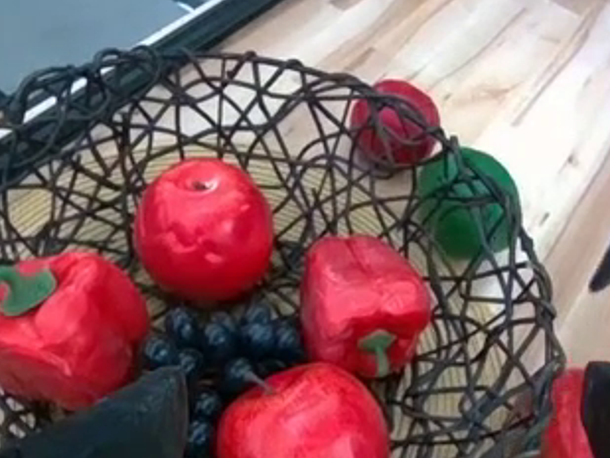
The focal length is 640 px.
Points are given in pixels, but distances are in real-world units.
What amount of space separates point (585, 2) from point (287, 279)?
19.69 inches

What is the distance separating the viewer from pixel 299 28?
0.59m

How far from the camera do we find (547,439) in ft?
1.06

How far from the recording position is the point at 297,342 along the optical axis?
0.34 m

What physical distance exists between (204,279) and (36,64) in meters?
1.58

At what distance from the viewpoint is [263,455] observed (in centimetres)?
26.8

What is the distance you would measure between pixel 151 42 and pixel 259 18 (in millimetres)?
112

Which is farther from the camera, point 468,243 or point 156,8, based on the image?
point 156,8

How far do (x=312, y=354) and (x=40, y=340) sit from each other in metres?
0.14

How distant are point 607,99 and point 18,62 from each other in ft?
5.07

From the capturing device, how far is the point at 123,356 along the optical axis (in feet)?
1.01

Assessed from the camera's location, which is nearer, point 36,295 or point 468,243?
point 36,295

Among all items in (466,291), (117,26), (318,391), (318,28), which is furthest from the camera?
(117,26)

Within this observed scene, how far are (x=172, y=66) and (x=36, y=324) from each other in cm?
17.0

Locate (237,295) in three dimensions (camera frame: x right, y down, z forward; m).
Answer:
(-0.039, 0.039, 0.373)

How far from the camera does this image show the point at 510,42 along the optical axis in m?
0.63

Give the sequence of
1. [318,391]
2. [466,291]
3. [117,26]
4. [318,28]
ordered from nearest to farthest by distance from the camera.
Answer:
[318,391]
[466,291]
[318,28]
[117,26]

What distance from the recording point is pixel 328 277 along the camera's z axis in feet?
1.12

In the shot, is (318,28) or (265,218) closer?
(265,218)

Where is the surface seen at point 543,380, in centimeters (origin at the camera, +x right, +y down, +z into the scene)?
(10.6, 6.7, 27.5)

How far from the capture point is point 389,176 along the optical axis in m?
0.49

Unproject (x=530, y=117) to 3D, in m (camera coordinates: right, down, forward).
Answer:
(0.197, -0.097, 0.563)

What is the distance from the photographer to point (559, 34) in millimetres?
648
